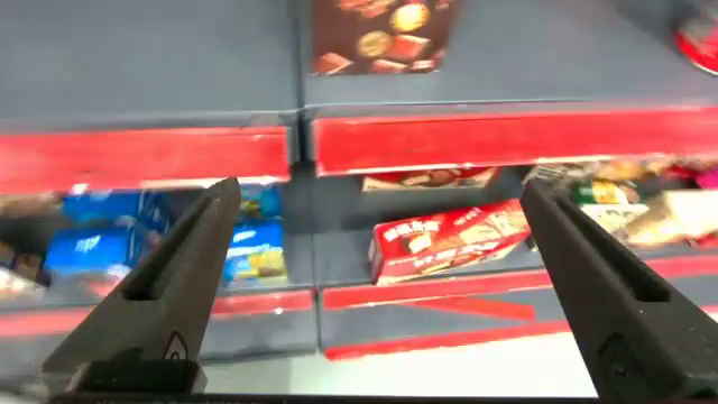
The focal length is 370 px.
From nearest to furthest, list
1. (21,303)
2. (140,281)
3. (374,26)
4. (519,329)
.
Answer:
(140,281) → (374,26) → (21,303) → (519,329)

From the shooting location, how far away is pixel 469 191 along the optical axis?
0.703m

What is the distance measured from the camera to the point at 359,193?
0.688 meters

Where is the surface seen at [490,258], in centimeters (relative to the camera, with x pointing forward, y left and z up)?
(61.9, -22.5, -9.7)

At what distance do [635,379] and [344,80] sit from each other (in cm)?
22.6

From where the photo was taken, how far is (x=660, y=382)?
67 mm

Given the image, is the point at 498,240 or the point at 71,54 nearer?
the point at 71,54

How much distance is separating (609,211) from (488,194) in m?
0.206

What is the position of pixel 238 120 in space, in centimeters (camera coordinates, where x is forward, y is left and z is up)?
(23.5, 7.7, 5.2)

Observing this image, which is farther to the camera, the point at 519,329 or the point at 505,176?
the point at 519,329

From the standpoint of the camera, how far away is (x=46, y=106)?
0.227 metres

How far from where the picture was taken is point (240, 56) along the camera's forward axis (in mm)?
261

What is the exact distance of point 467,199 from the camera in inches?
27.33

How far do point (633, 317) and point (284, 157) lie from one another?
0.688ft

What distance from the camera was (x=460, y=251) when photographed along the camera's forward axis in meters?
0.557

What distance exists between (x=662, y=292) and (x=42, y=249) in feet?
2.482

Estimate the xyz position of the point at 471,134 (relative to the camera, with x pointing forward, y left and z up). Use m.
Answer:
(0.257, -0.080, 0.047)

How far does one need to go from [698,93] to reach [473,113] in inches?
7.16

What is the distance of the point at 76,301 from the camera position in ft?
1.798

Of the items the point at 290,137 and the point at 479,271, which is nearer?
the point at 290,137

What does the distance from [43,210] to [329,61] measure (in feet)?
2.044

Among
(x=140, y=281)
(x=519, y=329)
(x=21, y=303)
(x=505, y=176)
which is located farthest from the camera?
(x=519, y=329)

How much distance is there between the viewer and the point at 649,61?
0.952 feet
